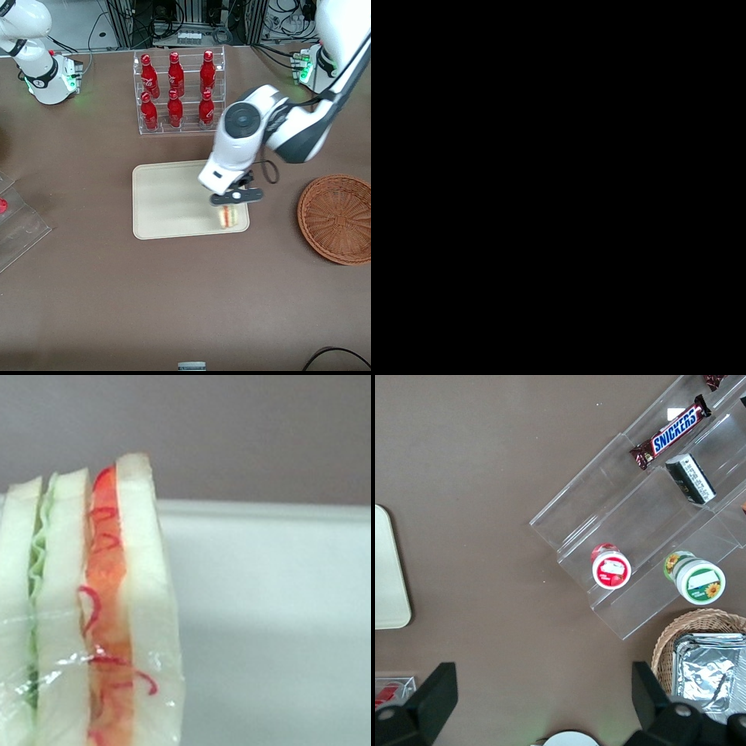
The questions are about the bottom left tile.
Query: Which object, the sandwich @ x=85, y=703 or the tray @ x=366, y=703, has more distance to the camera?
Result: tray
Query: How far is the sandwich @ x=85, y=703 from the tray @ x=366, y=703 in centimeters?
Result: 25.9
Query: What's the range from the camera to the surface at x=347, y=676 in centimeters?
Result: 34.5
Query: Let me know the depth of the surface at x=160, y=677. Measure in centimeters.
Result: 13.7
